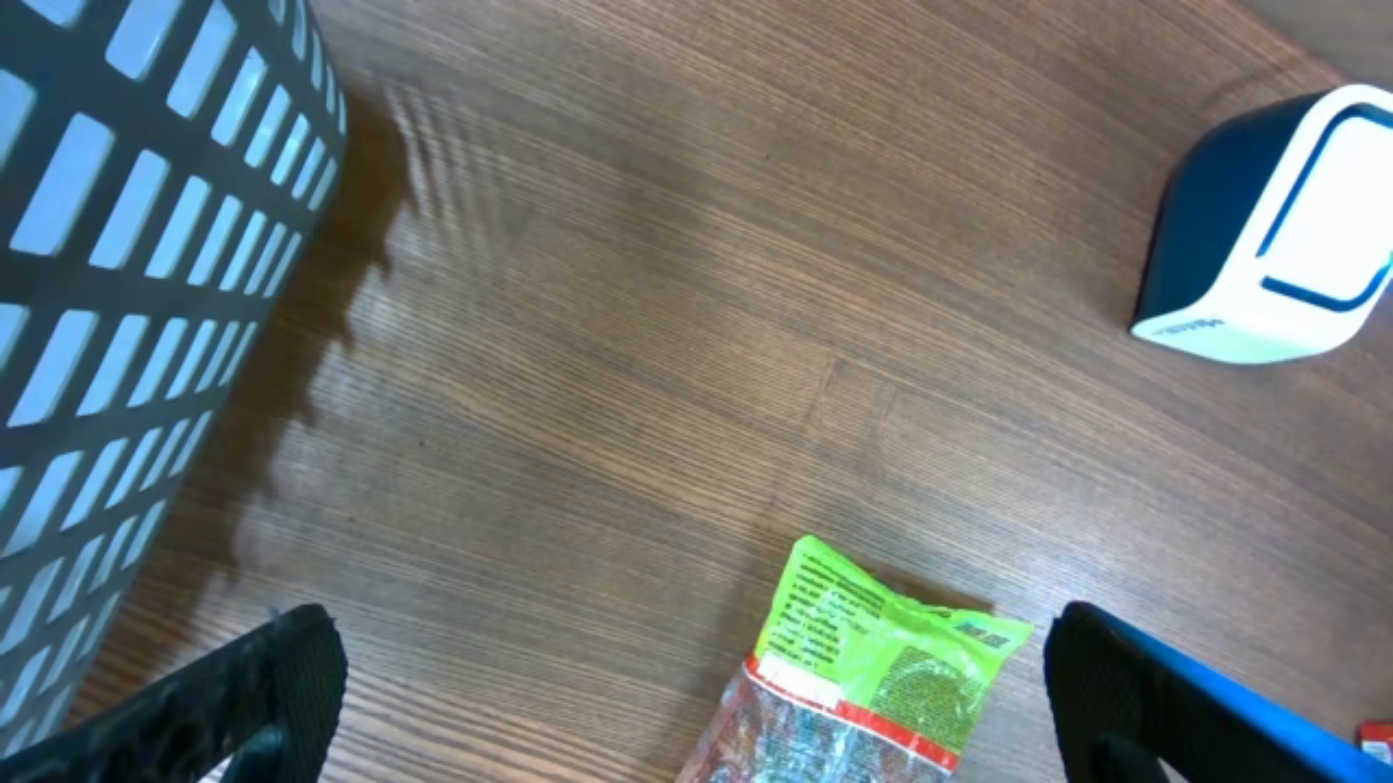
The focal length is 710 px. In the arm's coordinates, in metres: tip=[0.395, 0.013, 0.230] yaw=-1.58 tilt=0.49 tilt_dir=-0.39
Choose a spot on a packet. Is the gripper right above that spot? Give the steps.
Packet: at (854, 697)
Spot straight below the gripper: (596, 462)
Gap right in the image ≈ 0.122 m
Gap up in the image ≈ -0.112 m
Image right, in the arm's axes = (cos(yaw), sin(yaw)) = (cos(-1.58), sin(-1.58)) = (-0.009, -1.000)
Image up, in the arm's axes = (-sin(yaw), cos(yaw)) = (1.000, -0.009)
Move = gap right × image right + gap up × image up = 0.122 × (-0.009, -1.000) + (-0.112) × (1.000, -0.009) = (-0.113, -0.121) m
Target = tip + move = (0.395, 0.013) + (-0.113, -0.121) = (0.282, -0.108) m
Length of the move = √((-0.113)² + (-0.121)²) = 0.166 m
Lined up (within 0.02 m)? 0.166 ≥ 0.02, so no
